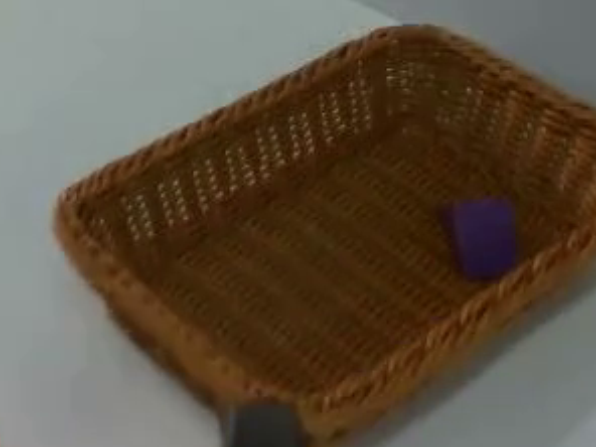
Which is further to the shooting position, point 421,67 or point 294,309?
point 421,67

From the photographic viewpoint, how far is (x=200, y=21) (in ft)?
2.80

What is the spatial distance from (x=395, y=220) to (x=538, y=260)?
0.11m

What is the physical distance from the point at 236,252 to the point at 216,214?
0.03 metres

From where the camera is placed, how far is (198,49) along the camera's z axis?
0.82 m

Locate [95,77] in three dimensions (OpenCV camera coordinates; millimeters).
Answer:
(-132, -96, 791)

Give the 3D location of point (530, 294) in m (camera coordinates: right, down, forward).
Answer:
(0.111, 0.034, 0.612)

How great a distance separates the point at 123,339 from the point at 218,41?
0.28m

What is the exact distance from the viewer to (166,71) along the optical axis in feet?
2.64

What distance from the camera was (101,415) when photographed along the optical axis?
1.927ft

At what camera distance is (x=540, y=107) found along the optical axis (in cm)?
72.5

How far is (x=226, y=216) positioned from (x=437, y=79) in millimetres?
168

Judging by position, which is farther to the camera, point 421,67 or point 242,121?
point 421,67

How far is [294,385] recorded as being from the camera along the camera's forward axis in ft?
2.01

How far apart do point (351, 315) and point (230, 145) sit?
11.9 centimetres

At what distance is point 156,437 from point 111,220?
0.400 feet

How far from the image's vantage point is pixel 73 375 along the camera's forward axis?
23.78 inches

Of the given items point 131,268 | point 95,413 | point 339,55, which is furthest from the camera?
point 339,55

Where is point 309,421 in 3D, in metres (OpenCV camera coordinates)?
(0.004, 0.084, 0.530)

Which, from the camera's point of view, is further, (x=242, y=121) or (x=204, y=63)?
(x=204, y=63)

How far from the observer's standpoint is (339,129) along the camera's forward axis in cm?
75.5

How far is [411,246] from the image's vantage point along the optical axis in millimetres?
696

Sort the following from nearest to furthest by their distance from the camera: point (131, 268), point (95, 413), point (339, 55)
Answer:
point (95, 413)
point (131, 268)
point (339, 55)
